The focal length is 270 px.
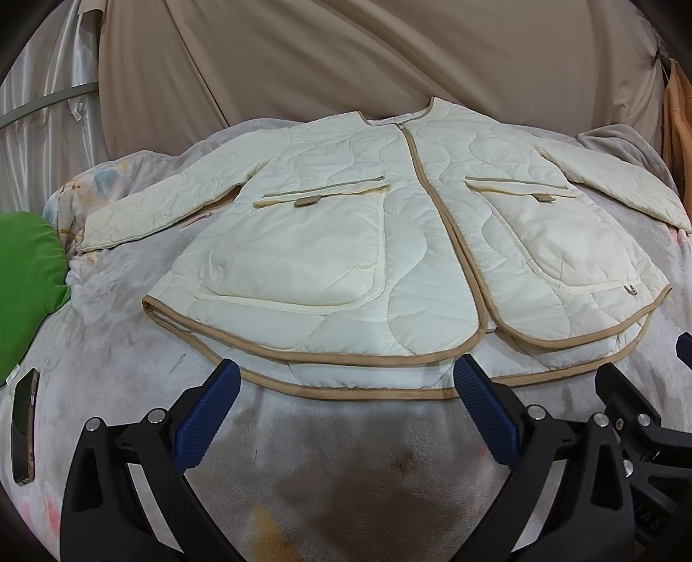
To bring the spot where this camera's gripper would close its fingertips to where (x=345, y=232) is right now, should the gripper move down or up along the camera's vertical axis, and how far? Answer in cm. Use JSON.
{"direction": "up", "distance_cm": 7.5}

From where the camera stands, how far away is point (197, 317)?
17.0 centimetres

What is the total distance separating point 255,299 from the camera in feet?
0.57

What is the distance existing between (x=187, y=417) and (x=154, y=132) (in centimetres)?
85.5

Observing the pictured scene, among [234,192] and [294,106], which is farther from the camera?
[294,106]

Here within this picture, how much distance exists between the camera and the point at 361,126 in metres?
0.48

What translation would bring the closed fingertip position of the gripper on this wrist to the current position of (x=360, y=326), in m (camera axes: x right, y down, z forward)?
(0.009, -0.010, 0.017)

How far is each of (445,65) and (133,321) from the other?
71.2 cm

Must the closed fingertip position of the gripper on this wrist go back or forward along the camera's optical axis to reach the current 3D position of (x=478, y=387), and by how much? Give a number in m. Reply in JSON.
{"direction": "back", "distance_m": 0.045}

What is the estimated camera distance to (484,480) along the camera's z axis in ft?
0.27

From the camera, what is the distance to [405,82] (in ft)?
1.54

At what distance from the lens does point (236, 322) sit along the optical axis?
6.36 inches

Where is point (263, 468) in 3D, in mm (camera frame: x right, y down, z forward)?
(-41, 93, 105)

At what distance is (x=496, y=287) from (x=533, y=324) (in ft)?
0.12

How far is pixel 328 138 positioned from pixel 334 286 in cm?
39.2

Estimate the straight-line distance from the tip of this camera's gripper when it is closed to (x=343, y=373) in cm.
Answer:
1.4

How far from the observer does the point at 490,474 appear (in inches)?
3.35

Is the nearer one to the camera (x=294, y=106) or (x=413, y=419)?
(x=413, y=419)

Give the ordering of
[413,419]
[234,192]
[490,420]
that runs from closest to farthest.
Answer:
[490,420] → [413,419] → [234,192]

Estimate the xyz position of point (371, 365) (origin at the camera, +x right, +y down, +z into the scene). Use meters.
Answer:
(0.014, 0.042, 0.131)

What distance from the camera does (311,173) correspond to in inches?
13.95

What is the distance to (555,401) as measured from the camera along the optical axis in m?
0.10

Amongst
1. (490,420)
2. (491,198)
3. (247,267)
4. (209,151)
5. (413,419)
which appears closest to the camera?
(490,420)

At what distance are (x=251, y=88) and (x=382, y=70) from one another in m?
0.34

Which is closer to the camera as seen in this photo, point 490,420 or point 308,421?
point 490,420

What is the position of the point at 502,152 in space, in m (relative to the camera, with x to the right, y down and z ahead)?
(0.247, -0.203, 0.327)

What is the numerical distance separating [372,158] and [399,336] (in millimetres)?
306
